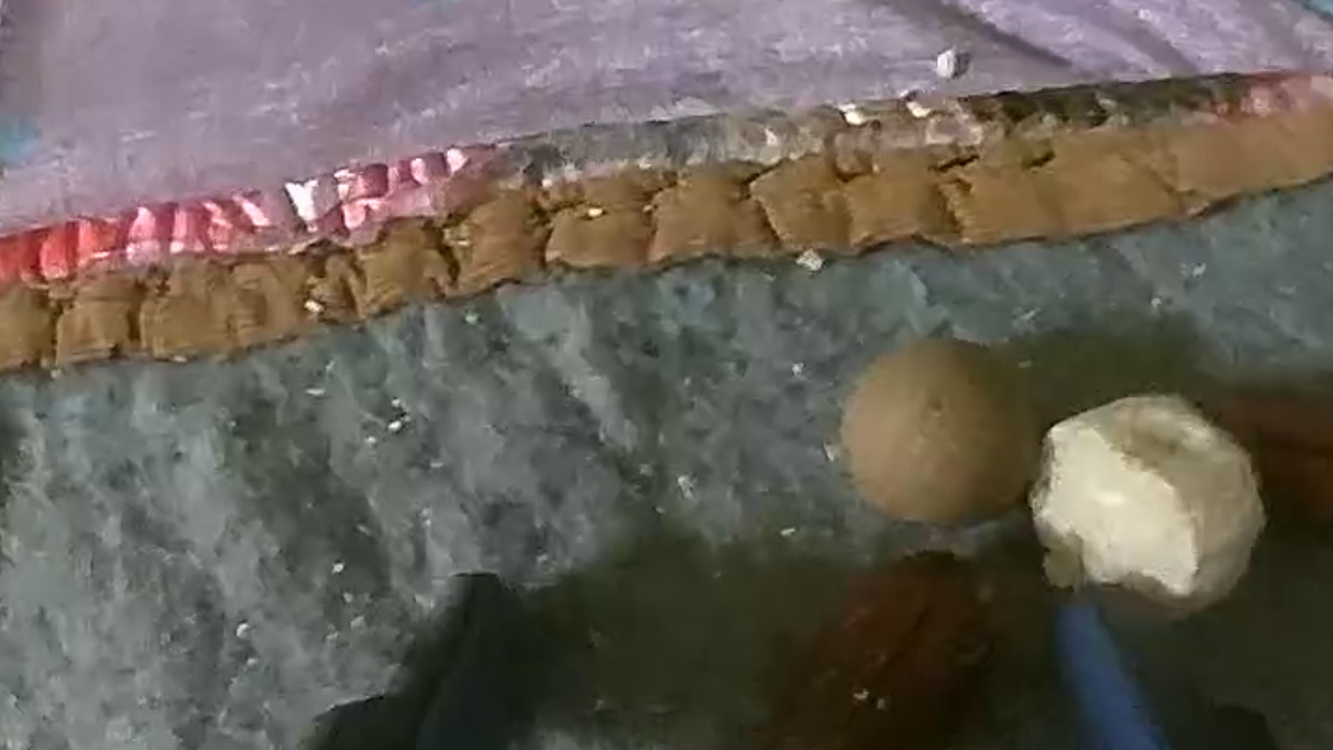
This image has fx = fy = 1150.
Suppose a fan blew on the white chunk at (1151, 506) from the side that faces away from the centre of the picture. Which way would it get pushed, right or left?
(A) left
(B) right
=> (A)
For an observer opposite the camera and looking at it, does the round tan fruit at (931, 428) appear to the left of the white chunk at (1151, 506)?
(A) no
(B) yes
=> (A)
